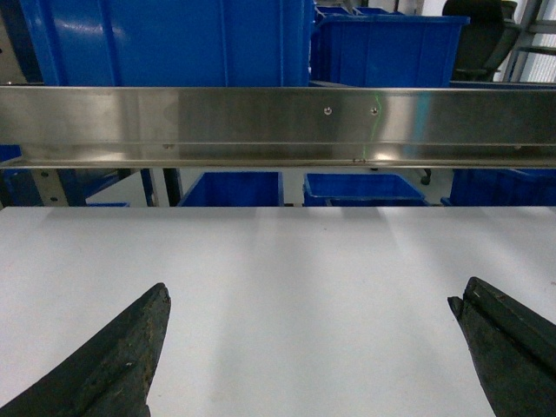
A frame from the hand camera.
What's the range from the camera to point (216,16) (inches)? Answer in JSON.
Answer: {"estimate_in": 15.1}
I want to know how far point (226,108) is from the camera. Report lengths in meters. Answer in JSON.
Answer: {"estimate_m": 0.414}
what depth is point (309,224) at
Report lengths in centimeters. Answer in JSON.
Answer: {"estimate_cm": 49.8}
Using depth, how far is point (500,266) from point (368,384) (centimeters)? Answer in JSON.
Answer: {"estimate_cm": 25.0}
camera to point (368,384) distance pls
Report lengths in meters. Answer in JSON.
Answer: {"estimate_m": 0.293}
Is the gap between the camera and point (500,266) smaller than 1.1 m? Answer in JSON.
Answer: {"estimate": true}
